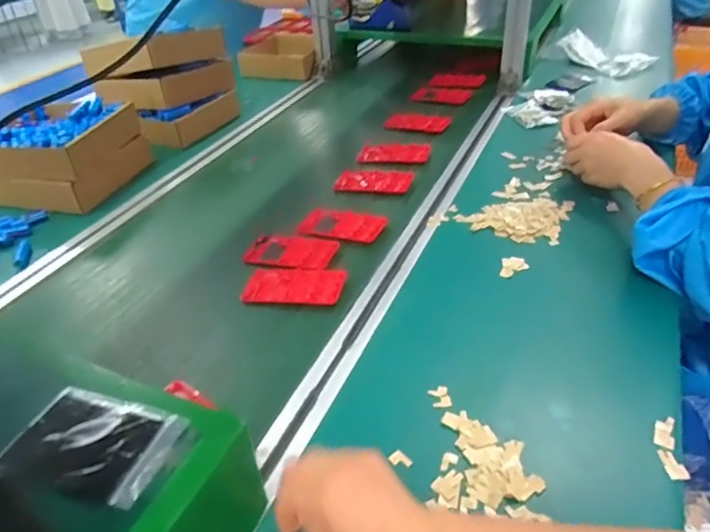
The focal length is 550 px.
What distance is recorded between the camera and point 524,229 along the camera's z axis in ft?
2.420

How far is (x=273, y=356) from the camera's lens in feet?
1.978

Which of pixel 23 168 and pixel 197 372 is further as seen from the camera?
pixel 23 168

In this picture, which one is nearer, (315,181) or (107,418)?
(107,418)

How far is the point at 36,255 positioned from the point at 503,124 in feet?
2.649

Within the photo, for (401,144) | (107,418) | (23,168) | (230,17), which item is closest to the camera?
(107,418)

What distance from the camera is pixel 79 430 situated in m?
0.379

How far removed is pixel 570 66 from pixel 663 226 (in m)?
0.800

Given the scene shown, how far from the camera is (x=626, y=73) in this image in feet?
4.083

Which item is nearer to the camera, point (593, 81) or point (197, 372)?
point (197, 372)

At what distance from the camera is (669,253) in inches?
24.65

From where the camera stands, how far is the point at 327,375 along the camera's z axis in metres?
0.560

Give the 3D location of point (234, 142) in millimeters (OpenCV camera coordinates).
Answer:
(-226, -232, 1026)

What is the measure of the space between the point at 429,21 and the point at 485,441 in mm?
1477

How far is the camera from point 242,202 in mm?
871

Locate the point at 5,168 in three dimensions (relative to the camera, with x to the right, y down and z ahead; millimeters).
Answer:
(-522, -146, 818)

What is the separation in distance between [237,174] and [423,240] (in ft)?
1.195

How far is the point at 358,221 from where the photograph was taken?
0.770 m

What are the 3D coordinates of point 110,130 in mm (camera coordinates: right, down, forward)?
(-388, -215, 868)

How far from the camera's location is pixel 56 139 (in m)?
0.837

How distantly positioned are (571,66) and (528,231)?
0.740 metres

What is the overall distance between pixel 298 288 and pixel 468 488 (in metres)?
0.310

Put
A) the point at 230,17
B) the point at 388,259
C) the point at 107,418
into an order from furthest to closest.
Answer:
the point at 230,17 → the point at 388,259 → the point at 107,418
